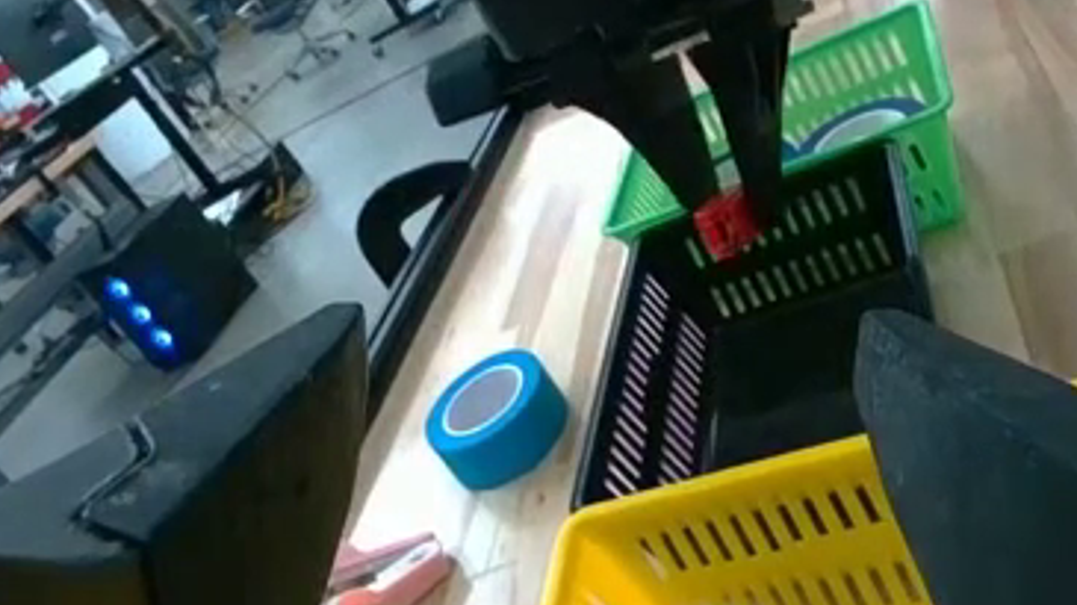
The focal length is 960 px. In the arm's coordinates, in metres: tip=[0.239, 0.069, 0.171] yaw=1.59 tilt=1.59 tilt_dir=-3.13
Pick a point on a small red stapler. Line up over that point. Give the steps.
Small red stapler: at (724, 219)
Spot straight below the gripper: below the picture
Gap right in the picture ≈ 0.015 m
Gap up in the picture ≈ 0.227 m
Picture right, in the arm's axes = (cos(yaw), sin(yaw)) = (cos(1.59), sin(1.59)) = (-0.019, 1.000)
Picture up, in the arm's axes = (-sin(yaw), cos(yaw)) = (-1.000, -0.019)
Move = gap right * picture right + gap up * picture up = 0.015 * (-0.019, 1.000) + 0.227 * (-1.000, -0.019) = (-0.227, 0.011) m
New position = tip + move = (0.239, 0.069) + (-0.227, 0.011) = (0.012, 0.080) m
Length of the move = sqrt((-0.227)^2 + 0.011^2) = 0.227 m
Lined up to begin with (within 0.02 m)? 0.227 >= 0.02, so no
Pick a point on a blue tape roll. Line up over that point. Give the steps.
Blue tape roll: at (491, 414)
Spot straight below the gripper: below the picture
Gap right in the picture ≈ -0.114 m
Gap up in the picture ≈ 0.268 m
Picture right, in the arm's axes = (cos(yaw), sin(yaw)) = (cos(1.59), sin(1.59)) = (-0.019, 1.000)
Picture up, in the arm's axes = (-sin(yaw), cos(yaw)) = (-1.000, -0.019)
Move = gap right * picture right + gap up * picture up = -0.114 * (-0.019, 1.000) + 0.268 * (-1.000, -0.019) = (-0.266, -0.119) m
New position = tip + move = (0.239, 0.069) + (-0.266, -0.119) = (-0.027, -0.050) m
Length of the move = sqrt((-0.266)^2 + (-0.119)^2) = 0.291 m
Lined up to begin with (within 0.02 m)? 0.291 >= 0.02, so no
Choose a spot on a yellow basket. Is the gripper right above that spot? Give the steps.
Yellow basket: at (768, 579)
Spot straight below the gripper: below the picture
Gap right in the picture ≈ -0.023 m
Gap up in the picture ≈ 0.121 m
Picture right, in the arm's axes = (cos(yaw), sin(yaw)) = (cos(1.59), sin(1.59)) = (-0.019, 1.000)
Picture up, in the arm's axes = (-sin(yaw), cos(yaw)) = (-1.000, -0.019)
Move = gap right * picture right + gap up * picture up = -0.023 * (-0.019, 1.000) + 0.121 * (-1.000, -0.019) = (-0.121, -0.025) m
New position = tip + move = (0.239, 0.069) + (-0.121, -0.025) = (0.118, 0.044) m
Length of the move = sqrt((-0.121)^2 + (-0.025)^2) = 0.124 m
Lined up (within 0.02 m)? 0.124 >= 0.02, so no
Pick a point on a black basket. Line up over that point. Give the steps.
Black basket: at (768, 329)
Spot straight below the gripper: below the picture
Gap right in the picture ≈ 0.008 m
Gap up in the picture ≈ 0.260 m
Picture right, in the arm's axes = (cos(yaw), sin(yaw)) = (cos(1.59), sin(1.59)) = (-0.019, 1.000)
Picture up, in the arm's axes = (-sin(yaw), cos(yaw)) = (-1.000, -0.019)
Move = gap right * picture right + gap up * picture up = 0.008 * (-0.019, 1.000) + 0.260 * (-1.000, -0.019) = (-0.260, 0.003) m
New position = tip + move = (0.239, 0.069) + (-0.260, 0.003) = (-0.021, 0.072) m
Length of the move = sqrt((-0.260)^2 + 0.003^2) = 0.260 m
Lined up to begin with (within 0.02 m)? 0.260 >= 0.02, so no
